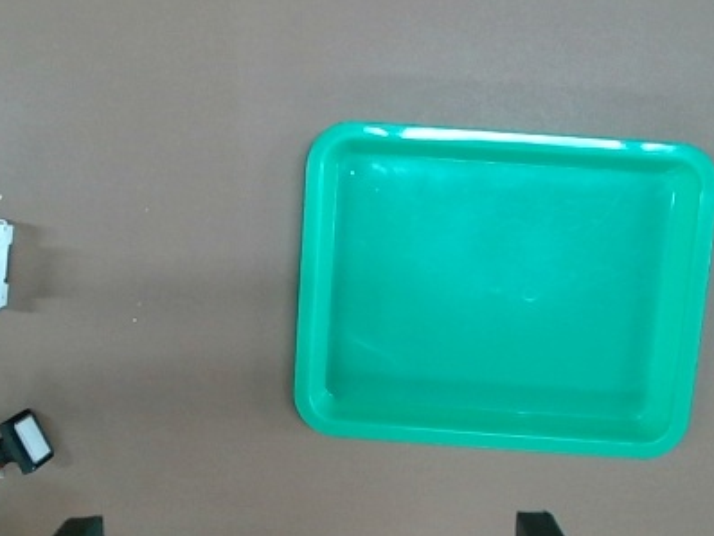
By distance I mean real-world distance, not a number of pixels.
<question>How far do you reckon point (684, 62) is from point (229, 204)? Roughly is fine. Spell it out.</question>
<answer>Forty centimetres</answer>
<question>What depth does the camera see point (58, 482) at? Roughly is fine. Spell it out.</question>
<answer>Sixty-three centimetres</answer>
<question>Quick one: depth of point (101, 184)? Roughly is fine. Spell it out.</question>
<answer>Sixty centimetres</answer>
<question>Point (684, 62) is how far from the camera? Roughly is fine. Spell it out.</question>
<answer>Fifty-seven centimetres</answer>
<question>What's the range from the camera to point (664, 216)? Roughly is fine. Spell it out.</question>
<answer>Fifty-eight centimetres</answer>
